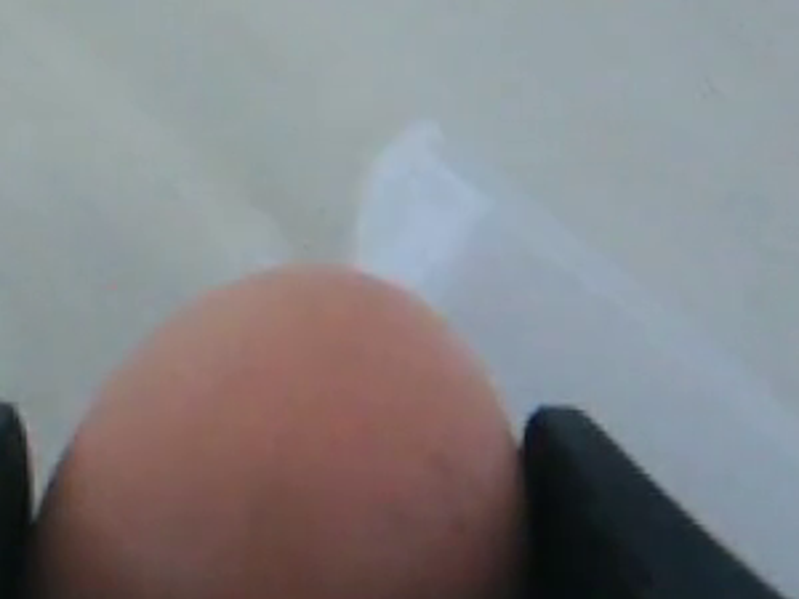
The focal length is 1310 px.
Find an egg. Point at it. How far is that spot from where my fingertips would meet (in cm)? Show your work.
Where the fingertips would meet: pixel (277, 500), depth ≈ 12.0 cm
Egg: pixel (278, 557), depth ≈ 9.5 cm
Ahead = object depth − fingertip depth = 9.5 − 12.0 = -2.5 cm
Right of the fingertips ≈ 0.0 cm
Down from the fingertips ≈ -0.3 cm
Straight-line distance = √(ahead² + right² + down²) = √((-2.5)² + 0.0² + (-0.3)²) = 2.5 cm
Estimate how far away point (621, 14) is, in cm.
42.3
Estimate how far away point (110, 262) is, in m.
0.357
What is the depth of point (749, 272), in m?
0.372
